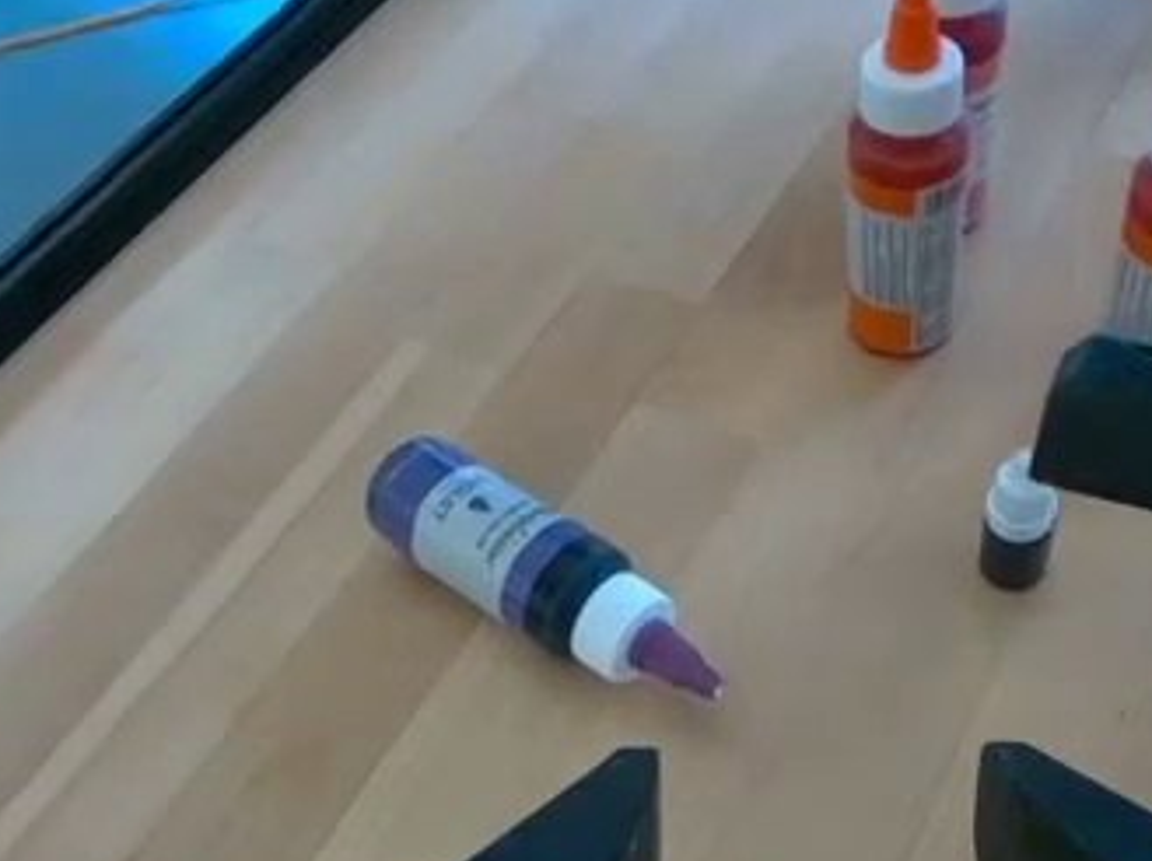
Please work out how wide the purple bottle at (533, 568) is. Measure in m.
~0.034 meters
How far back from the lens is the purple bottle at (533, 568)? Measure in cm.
~30.6 centimeters
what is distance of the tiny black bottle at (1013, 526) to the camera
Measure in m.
~0.297 meters
